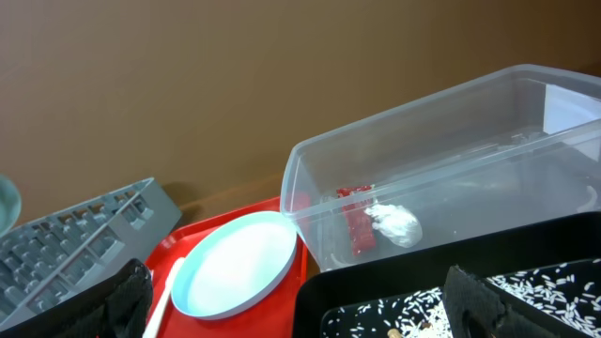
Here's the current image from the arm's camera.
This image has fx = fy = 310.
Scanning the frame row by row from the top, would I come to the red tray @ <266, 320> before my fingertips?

No.

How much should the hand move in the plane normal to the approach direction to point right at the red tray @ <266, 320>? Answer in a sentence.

Move the gripper 34 millimetres to the left and 209 millimetres down.

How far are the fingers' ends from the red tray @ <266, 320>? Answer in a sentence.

The gap from the gripper tips to the red tray @ <266, 320> is around 262 millimetres.

